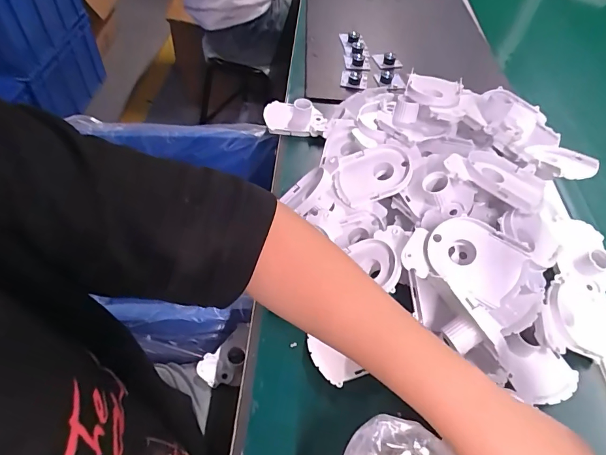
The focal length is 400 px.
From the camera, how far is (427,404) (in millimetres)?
248

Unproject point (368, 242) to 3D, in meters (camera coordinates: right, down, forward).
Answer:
(0.068, 0.016, 0.414)

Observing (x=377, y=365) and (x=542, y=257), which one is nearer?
(x=377, y=365)

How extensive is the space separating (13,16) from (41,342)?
1.351m

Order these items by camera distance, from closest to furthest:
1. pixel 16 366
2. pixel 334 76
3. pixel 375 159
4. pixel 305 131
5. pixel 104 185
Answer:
1. pixel 16 366
2. pixel 104 185
3. pixel 375 159
4. pixel 305 131
5. pixel 334 76

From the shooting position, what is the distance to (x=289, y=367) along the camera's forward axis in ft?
1.225

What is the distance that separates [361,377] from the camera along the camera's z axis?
0.365 metres

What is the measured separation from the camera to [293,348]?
0.386 metres

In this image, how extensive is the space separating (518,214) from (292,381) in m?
0.264

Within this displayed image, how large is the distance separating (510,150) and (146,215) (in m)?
0.445

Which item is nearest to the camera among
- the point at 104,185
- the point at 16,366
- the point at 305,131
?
the point at 16,366

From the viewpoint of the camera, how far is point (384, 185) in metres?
0.447

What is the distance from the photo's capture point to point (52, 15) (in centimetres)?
129.3

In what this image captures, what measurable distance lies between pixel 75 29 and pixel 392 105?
140.6cm

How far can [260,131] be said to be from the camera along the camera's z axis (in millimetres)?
804

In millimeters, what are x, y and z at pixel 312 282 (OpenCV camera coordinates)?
(7, 39, 285)

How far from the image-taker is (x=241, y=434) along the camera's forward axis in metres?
0.339

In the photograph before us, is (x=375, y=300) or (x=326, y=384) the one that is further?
(x=326, y=384)

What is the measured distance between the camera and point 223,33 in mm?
1141

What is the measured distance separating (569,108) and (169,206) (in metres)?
1.499

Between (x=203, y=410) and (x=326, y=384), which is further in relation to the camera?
(x=203, y=410)

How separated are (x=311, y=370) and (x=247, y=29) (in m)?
1.005

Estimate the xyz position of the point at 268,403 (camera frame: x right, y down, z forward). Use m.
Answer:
(-0.030, 0.156, 0.355)
